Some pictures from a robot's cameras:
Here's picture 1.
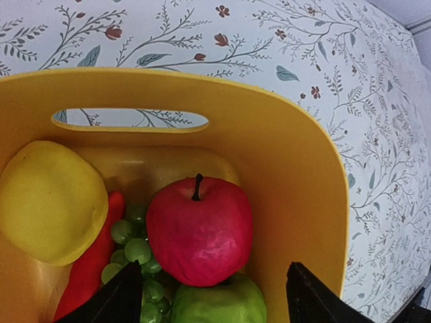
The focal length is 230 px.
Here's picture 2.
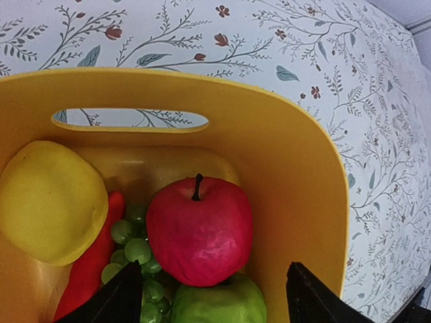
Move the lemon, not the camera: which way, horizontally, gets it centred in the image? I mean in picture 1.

right

